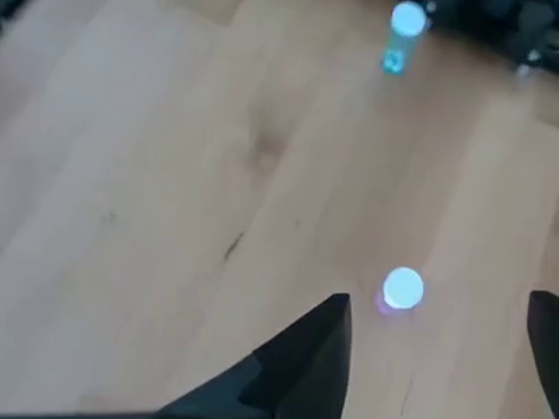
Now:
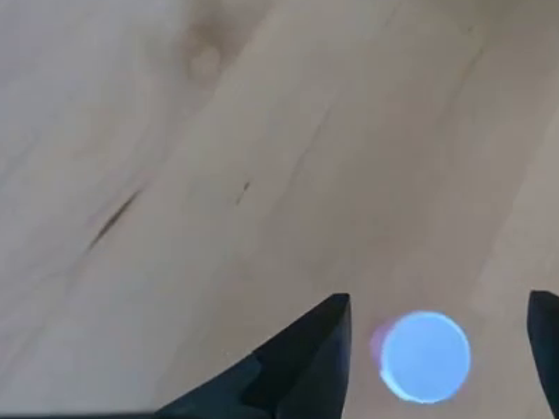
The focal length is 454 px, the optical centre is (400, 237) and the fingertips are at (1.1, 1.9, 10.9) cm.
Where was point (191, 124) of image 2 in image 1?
[263, 194]
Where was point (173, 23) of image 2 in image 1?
[246, 140]
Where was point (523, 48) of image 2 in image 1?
[441, 128]
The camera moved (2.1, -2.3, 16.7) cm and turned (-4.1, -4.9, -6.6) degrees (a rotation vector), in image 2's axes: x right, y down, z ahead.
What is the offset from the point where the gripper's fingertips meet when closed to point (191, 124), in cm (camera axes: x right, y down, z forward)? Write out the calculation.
In image 1: (263, 194)
Lens distortion: small
Without the rotation = (263, 194) rotated by (4.1, 4.9, 6.6) degrees = (311, 149)
Shift in x = 311 - 191 = 120 px
Pixels from centre = 311 - 400 = -89 px
Depth = (focal length * move right - pixels from centre * move ahead) / shift = (454 * 2.1 - (-89) * 16.7) / 120 = (953.4 - (-1486.3)) / 120 = 2439.7 / 120 = 20.3 cm
Right of the camera = (x - centre x) * depth / focal length = (191 - 400) * 20.3 / 454 = -9.3 cm
Down from the camera = (y - centre y) * depth / focal length = (124 - 237) * 20.3 / 454 = -5.1 cm
From the fingertips = (right, down, depth) - fingertips = (-9.3, -5.1, 20.3) - (1.1, 1.9, 10.9) = (-10.4, -7.0, 9.4) cm
Would closing now pinch that exact spot? no
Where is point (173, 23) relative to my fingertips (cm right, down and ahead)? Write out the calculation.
In image 1: (246, 140)
Lens distortion: small
Without the rotation = (246, 140) rotated by (4.1, 4.9, 6.6) degrees = (299, 93)
Shift in x = 299 - 173 = 126 px
Pixels from centre = 299 - 400 = -101 px
Depth = (focal length * move right - pixels from centre * move ahead) / shift = (454 * 2.1 - (-101) * 16.7) / 126 = (953.4 - (-1686.7)) / 126 = 2640.1 / 126 = 21.0 cm
Right of the camera ≈ -10.7 cm
Down from the camera ≈ -10.1 cm
From the fingertips = (right, down, depth) - fingertips = (-10.7, -10.1, 21.0) - (1.1, 1.9, 10.9) = (-11.8, -12.0, 10.1) cm
Would closing now pinch that exact spot? no
